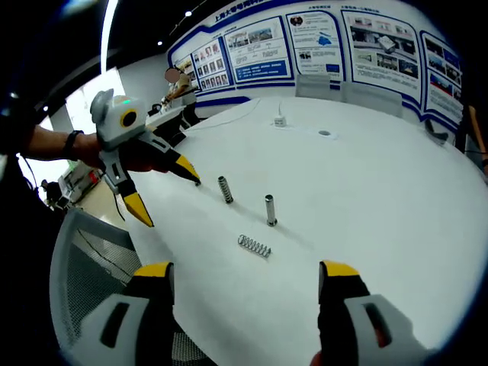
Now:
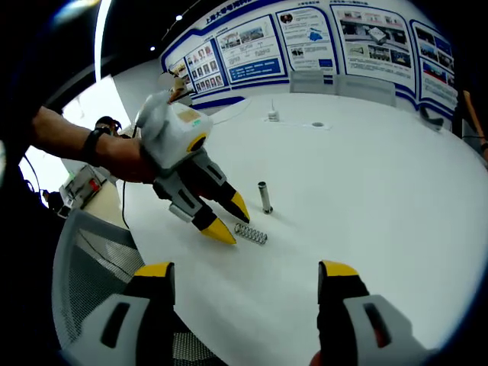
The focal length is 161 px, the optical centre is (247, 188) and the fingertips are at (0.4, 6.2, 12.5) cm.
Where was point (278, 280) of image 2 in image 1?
[280, 292]
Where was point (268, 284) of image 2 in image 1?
[270, 296]
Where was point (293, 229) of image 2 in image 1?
[297, 243]
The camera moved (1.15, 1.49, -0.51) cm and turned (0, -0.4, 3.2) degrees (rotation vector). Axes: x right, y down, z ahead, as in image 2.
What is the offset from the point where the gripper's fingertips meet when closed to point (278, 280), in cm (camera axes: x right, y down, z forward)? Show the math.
In image 1: (280, 292)
Lens distortion: too large to triangulate
Depth ~ 17.4 cm
Right of the camera ~ 3.9 cm
Down from the camera ~ 11.4 cm
Offset = (right, down, depth) - fingertips = (3.9, 11.4, 17.4) - (0.4, 6.2, 12.5) = (3.5, 5.2, 4.9) cm
Between the fingers? no
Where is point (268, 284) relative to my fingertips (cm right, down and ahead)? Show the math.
In image 1: (270, 296)
Lens distortion: too large to triangulate
Depth ~ 17.3 cm
Right of the camera ~ 2.7 cm
Down from the camera ~ 11.8 cm
Offset = (right, down, depth) - fingertips = (2.7, 11.8, 17.3) - (0.4, 6.2, 12.5) = (2.3, 5.6, 4.8) cm
Between the fingers? no
